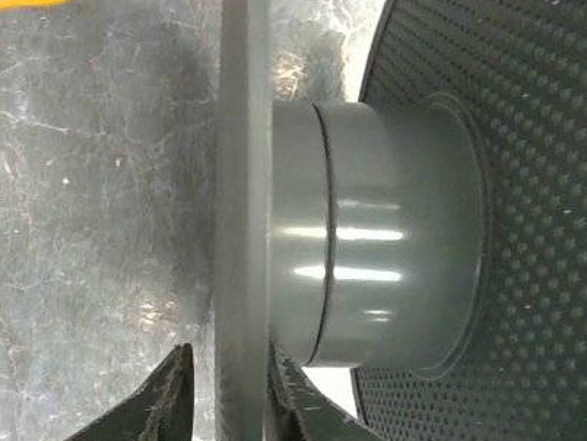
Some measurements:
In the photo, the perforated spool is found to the right of the gripper.
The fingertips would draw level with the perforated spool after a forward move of 3.6 centimetres.
